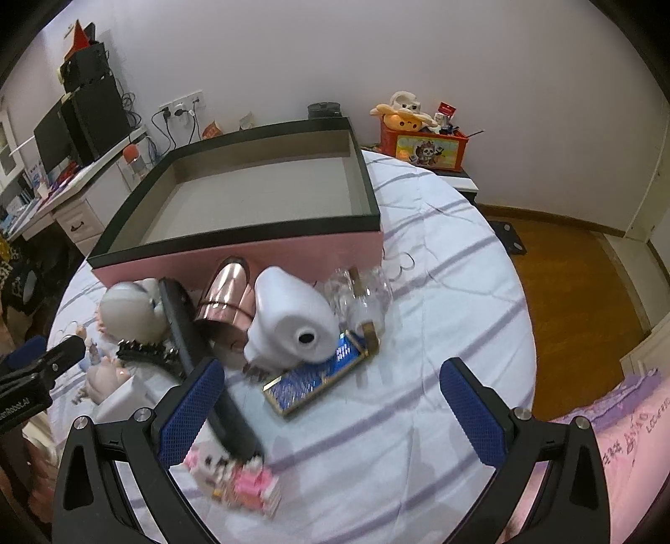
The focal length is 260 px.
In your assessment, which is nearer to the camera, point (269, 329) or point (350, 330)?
point (269, 329)

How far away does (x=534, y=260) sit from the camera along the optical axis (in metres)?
1.120

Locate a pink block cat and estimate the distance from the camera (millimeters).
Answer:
(239, 481), 97 millimeters

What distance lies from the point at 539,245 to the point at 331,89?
144.1cm

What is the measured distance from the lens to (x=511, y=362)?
0.149 meters

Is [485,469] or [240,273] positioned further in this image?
[240,273]

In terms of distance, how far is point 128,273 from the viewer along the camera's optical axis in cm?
19.0

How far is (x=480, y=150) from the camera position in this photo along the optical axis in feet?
3.357

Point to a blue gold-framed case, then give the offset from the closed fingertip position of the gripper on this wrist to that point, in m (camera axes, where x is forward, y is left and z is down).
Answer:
(314, 376), offset (0.019, 0.010, 0.017)

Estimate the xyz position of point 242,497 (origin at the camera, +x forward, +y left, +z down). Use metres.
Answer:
(0.093, 0.045, 0.107)

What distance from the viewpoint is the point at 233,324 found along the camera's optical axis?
15.6 cm

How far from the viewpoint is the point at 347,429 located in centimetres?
13.8

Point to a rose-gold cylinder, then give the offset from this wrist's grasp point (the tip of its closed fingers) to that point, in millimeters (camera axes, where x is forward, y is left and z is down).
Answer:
(226, 301), offset (30, 69, -27)

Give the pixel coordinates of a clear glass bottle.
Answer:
(360, 301)

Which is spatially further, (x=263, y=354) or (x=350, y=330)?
(x=350, y=330)

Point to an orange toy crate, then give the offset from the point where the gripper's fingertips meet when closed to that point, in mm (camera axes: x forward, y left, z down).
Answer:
[423, 146], offset (706, -355, -571)

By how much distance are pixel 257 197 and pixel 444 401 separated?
0.277 m

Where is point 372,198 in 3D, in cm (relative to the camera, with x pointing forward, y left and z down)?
(18.2, -3.1, -6.5)

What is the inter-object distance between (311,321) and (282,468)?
0.093m

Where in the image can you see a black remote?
(200, 356)

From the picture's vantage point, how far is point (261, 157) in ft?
1.109

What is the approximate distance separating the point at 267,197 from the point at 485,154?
4.262 feet

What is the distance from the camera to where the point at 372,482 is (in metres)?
0.116
